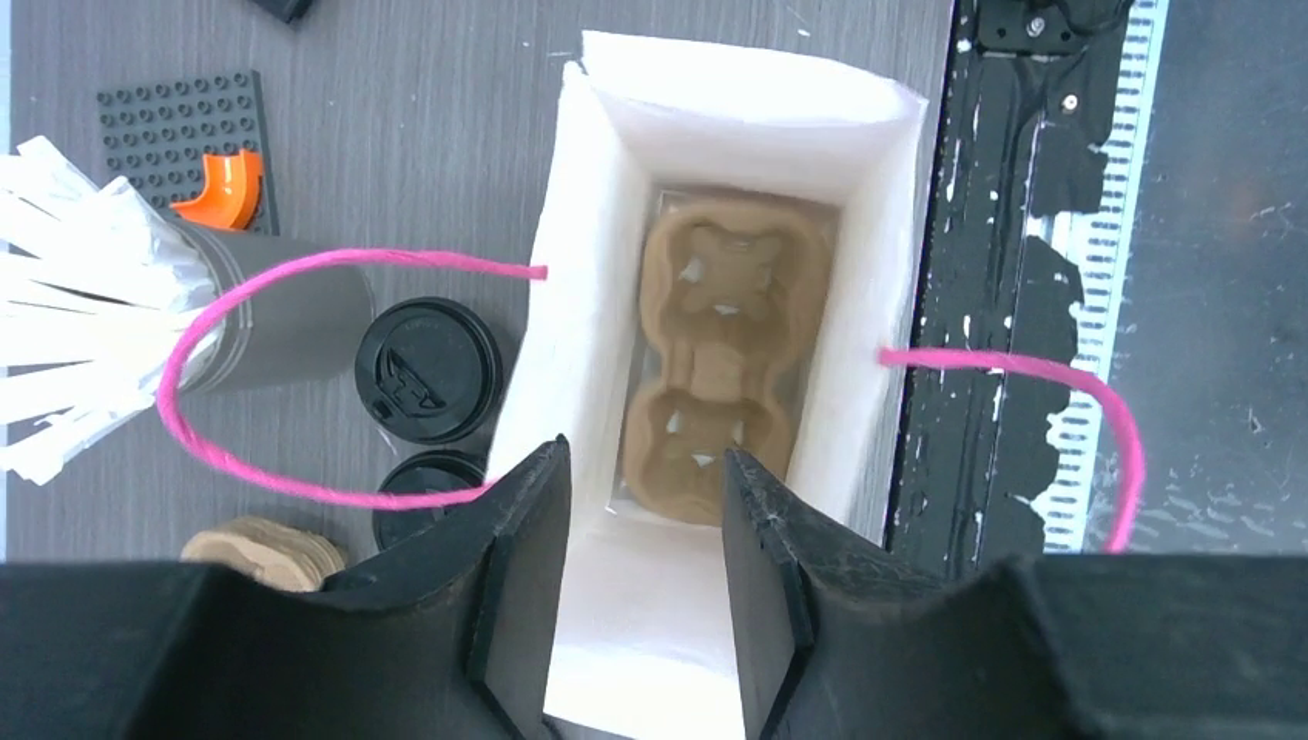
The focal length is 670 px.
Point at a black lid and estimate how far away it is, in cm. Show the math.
Location: (429, 369)
Edge pixels: (395, 306), (461, 437)
Span in pixels = √((461 - 395)² + (437 - 306)²) = 147 px
True span ≈ 8.7 cm
Depth = focal length · true span / span in pixels = 670 · 8.7 / 147 = 39.7 cm
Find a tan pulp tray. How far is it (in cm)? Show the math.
Location: (719, 299)
Edge pixels: (708, 523), (743, 200)
Span in pixels = √((743 - 708)² + (523 - 200)²) = 325 px
True span ≈ 21.0 cm
Depth = focal length · true span / span in pixels = 670 · 21.0 / 325 = 43.3 cm
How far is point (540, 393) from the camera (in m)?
0.229
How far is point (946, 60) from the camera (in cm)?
44.9
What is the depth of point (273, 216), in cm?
50.1
